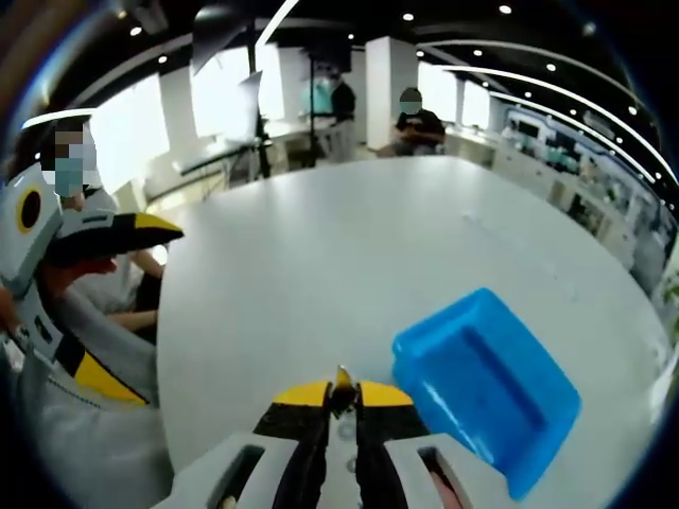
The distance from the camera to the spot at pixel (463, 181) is 0.6 m.
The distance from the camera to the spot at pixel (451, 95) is 3.4 m.
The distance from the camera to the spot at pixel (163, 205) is 2.6 m.
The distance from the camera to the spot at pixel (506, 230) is 0.4 m.
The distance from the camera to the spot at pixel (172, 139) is 2.5 m.
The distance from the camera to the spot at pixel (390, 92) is 2.7 m.
